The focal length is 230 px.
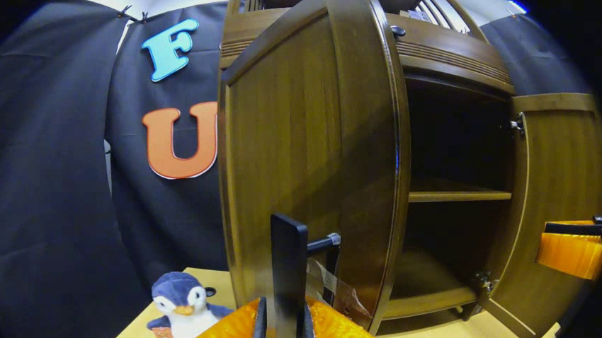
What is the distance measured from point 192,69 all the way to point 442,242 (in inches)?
41.36

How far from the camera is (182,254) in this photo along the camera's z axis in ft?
2.38

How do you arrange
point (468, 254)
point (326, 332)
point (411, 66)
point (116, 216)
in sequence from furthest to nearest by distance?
point (116, 216), point (468, 254), point (411, 66), point (326, 332)

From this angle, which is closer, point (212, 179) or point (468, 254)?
point (468, 254)

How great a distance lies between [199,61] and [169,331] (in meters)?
0.91

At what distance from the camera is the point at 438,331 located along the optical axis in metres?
0.32

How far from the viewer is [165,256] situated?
71.4 centimetres

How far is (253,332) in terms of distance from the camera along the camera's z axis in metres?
0.08

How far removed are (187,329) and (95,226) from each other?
51.0 centimetres

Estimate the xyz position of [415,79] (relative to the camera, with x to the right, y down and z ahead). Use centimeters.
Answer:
(18.3, -16.9, 30.6)

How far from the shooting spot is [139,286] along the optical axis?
1.902ft

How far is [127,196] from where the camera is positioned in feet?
2.10

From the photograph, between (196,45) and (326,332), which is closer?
(326,332)

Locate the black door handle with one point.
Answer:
(289, 276)

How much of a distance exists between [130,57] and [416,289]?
1252 millimetres

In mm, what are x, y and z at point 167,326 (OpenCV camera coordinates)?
(-243, 317, 262)

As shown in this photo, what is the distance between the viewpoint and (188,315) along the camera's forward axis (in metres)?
0.27

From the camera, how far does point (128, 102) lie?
61.4 cm
